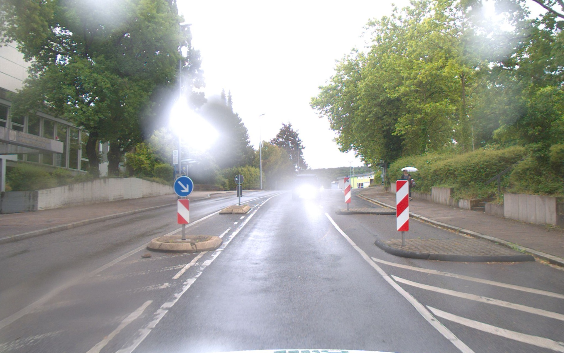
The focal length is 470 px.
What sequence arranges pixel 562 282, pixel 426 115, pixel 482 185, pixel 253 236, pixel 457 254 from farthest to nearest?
1. pixel 426 115
2. pixel 482 185
3. pixel 253 236
4. pixel 457 254
5. pixel 562 282

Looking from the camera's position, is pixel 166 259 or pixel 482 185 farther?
pixel 482 185

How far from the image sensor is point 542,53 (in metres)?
14.9

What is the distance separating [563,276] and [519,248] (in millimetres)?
2332

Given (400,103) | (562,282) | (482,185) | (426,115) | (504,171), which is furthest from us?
(400,103)

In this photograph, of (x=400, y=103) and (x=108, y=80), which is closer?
(x=108, y=80)

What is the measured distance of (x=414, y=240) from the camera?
9.71 meters

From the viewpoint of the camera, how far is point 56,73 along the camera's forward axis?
22.8 metres

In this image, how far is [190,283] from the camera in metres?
6.91

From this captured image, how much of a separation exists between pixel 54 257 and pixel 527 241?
9469 mm

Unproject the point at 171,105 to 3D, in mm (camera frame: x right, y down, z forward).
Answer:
(-8284, -4690, 34298)

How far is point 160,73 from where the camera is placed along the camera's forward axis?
80.6 ft

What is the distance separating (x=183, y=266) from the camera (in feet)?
26.4

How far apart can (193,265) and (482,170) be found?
14742 millimetres

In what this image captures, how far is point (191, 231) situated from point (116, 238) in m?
2.15

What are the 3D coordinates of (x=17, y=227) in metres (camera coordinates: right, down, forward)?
(-7.41, 1.41, 13.04)

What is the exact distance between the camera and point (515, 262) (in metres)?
8.40

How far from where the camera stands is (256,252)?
1008 cm

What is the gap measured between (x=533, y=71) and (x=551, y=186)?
14.1 ft

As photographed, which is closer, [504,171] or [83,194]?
[504,171]

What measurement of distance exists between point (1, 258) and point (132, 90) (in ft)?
52.7

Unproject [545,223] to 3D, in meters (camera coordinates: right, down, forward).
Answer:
(7.01, 1.28, 12.86)

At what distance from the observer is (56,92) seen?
22610mm
